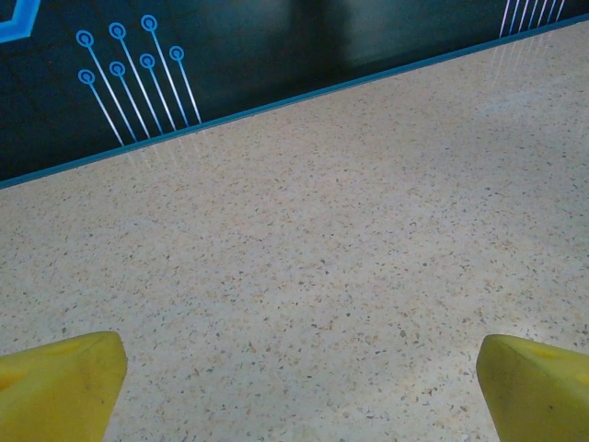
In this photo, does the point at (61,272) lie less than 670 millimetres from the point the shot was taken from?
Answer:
Yes
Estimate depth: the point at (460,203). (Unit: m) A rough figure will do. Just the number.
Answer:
0.32
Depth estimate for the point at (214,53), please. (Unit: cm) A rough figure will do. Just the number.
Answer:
46
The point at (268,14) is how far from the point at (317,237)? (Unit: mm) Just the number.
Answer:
313
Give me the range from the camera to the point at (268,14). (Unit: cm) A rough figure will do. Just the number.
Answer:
45
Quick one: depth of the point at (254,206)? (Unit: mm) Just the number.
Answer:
351
